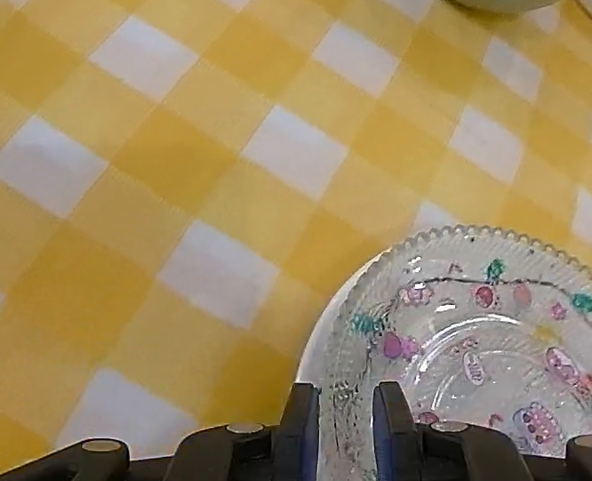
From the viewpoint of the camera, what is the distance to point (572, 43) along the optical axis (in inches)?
12.26

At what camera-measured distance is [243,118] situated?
22.0 cm

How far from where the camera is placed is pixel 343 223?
0.710 ft

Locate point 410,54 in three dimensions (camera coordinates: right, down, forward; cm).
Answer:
(4.6, -7.6, 26.2)

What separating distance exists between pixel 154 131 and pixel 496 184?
13.0cm

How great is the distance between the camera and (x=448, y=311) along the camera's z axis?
0.201 meters

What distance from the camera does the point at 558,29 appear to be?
31.1 cm

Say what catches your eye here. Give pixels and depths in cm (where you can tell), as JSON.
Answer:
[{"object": "clear glass plate", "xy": [492, 342]}, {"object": "yellow checked tablecloth", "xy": [40, 48], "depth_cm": 20.4}]

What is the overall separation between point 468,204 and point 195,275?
0.107 metres

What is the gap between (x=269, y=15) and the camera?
244mm

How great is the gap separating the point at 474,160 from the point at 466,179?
0.011 meters

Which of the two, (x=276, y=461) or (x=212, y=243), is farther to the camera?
(x=212, y=243)

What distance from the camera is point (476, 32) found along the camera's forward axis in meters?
0.285

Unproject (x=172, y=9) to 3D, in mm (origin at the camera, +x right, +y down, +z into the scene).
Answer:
(-46, -84, 229)

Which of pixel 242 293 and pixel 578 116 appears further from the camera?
pixel 578 116

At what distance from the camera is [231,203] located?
0.206 m

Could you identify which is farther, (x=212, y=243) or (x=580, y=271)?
(x=580, y=271)

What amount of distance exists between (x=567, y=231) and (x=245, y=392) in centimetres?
14.9
